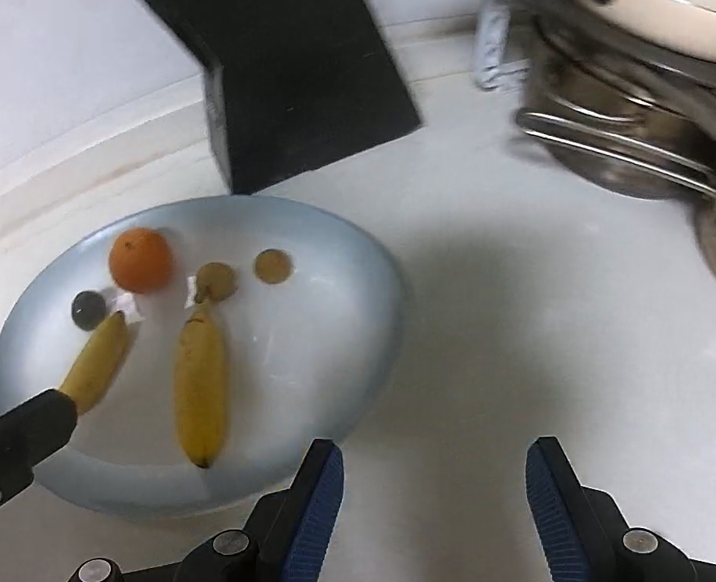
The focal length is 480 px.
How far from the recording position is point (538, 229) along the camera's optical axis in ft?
1.101

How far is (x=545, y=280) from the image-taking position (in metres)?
0.309

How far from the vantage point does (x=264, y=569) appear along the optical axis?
0.073m

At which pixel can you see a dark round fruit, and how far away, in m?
(87,308), 0.306 m

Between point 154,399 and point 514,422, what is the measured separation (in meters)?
0.221

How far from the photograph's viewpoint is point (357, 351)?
0.923ft

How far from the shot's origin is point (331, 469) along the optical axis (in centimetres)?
10.8

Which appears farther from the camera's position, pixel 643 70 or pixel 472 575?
pixel 643 70

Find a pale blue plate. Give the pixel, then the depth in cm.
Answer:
(349, 271), 30.8 cm

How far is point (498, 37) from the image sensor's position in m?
0.380

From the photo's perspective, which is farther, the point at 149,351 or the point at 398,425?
the point at 149,351

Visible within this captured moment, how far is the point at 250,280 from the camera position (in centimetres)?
32.4

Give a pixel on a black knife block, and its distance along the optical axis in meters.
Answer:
(286, 52), 0.293 meters

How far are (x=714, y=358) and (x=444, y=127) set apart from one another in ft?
0.965

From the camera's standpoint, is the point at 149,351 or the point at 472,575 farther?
the point at 149,351

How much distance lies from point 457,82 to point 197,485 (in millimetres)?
425

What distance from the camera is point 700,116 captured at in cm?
22.5

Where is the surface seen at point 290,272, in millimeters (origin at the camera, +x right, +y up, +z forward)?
(-45, 13, 320)

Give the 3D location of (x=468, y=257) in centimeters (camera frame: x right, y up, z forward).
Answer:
(7.5, 2.4, 32.6)

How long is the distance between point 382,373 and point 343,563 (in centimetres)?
10.5
